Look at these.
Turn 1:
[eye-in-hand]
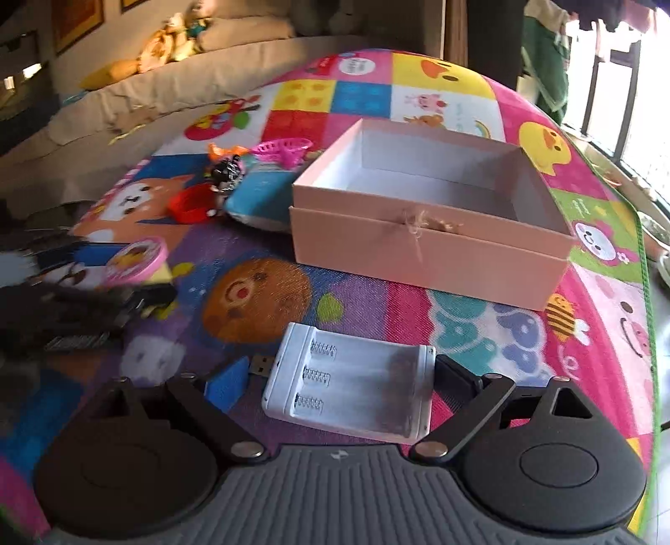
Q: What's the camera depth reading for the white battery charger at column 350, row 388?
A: 4.6 inches
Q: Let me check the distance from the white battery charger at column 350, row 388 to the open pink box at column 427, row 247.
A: 4.5 inches
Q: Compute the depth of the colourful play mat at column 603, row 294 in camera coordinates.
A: 9.3 inches
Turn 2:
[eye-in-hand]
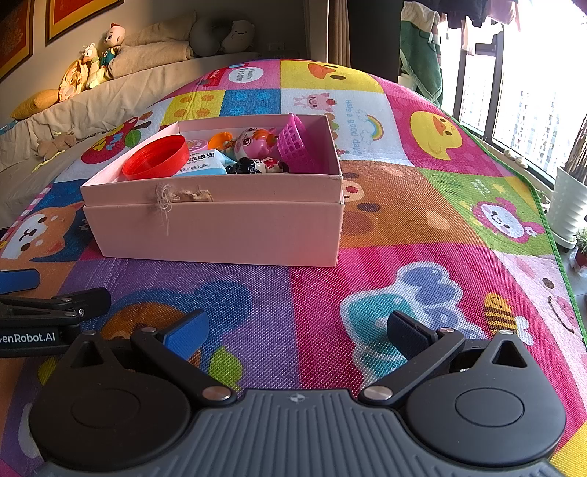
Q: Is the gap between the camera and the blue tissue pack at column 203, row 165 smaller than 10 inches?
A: yes
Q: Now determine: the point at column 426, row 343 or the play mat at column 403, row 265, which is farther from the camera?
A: the play mat at column 403, row 265
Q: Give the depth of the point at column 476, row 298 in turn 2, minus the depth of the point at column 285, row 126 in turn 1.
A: -11.0 inches
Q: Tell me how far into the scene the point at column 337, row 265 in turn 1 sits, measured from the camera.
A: 9.1 inches
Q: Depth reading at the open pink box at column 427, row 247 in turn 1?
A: 7.7 inches
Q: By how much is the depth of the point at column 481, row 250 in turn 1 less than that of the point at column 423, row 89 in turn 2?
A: 37.5 inches
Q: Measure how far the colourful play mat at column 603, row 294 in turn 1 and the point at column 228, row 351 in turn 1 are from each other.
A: 13.6 inches
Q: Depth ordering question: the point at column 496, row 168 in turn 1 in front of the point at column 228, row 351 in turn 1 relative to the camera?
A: no
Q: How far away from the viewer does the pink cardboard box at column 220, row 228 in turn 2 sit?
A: 6.8 inches
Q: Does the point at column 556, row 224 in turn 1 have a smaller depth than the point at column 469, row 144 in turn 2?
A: yes
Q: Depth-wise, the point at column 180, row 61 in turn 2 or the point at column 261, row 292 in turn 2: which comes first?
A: the point at column 261, row 292 in turn 2
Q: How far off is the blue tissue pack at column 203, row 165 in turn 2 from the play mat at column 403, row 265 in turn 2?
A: 7.0 inches
